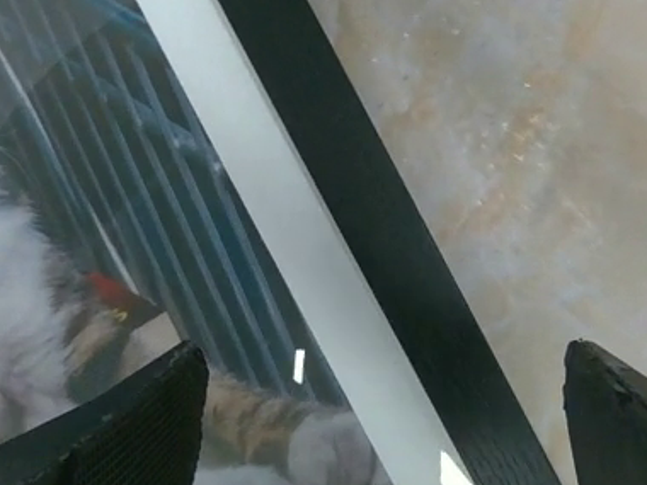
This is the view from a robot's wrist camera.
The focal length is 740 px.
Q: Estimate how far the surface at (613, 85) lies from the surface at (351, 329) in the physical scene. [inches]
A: 4.0 in
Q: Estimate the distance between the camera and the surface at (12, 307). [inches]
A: 8.6 in
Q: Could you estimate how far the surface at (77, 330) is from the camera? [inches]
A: 8.6 in
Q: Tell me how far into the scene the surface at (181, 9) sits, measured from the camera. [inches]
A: 8.3 in
